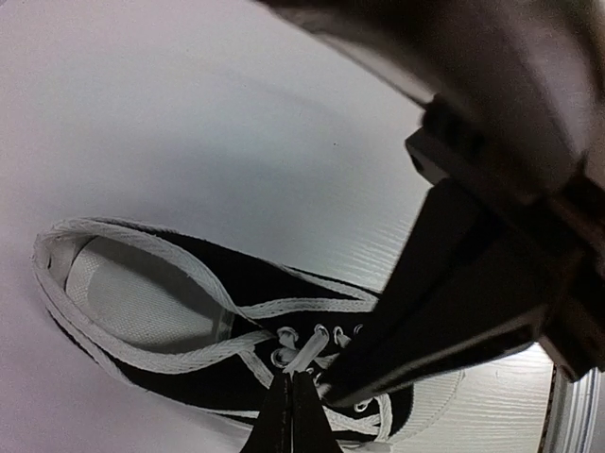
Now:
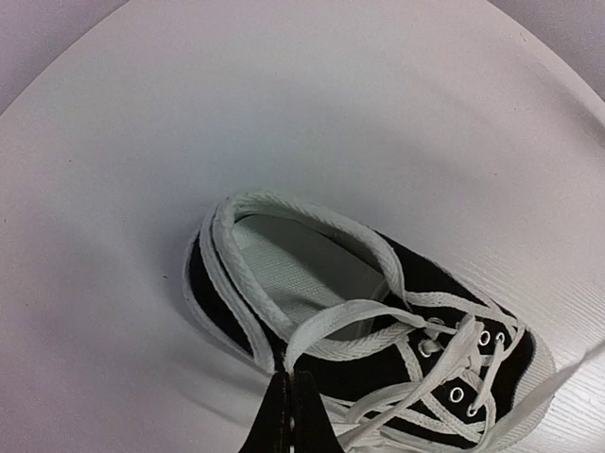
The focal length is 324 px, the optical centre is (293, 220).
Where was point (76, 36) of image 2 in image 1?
out of view
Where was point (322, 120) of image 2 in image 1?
[124, 122]
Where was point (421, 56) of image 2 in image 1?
[250, 30]
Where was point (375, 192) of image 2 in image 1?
[175, 189]
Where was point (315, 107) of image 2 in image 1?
[118, 110]
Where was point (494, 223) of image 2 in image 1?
[331, 199]
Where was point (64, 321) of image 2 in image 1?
out of view
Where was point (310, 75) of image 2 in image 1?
[119, 76]
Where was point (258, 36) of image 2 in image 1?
[76, 46]
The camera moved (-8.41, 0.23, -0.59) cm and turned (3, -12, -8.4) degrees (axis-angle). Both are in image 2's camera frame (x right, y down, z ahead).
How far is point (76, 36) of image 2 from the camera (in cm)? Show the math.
Same point in image 1: out of view, so can't triangulate
Depth by eye ≈ 23.0 cm
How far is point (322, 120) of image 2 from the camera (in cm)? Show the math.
Same point in image 1: (124, 122)
Lens distortion: too large to triangulate
Depth by eye ≈ 22.5 cm
